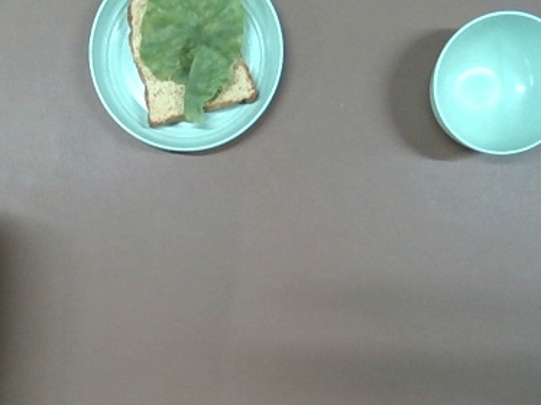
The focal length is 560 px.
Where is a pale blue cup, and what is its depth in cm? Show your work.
Pixel: (504, 75)
Opposite edges: (504, 12), (504, 154)
Size in pixels = 154 - 12 = 142 px
True size ≈ 13.5 cm
Depth = focal length × true size / size in pixels = 560 × 13.5 / 142 = 53.2 cm
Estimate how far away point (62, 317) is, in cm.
62.9
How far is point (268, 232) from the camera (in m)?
0.61
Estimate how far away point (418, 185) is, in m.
0.60
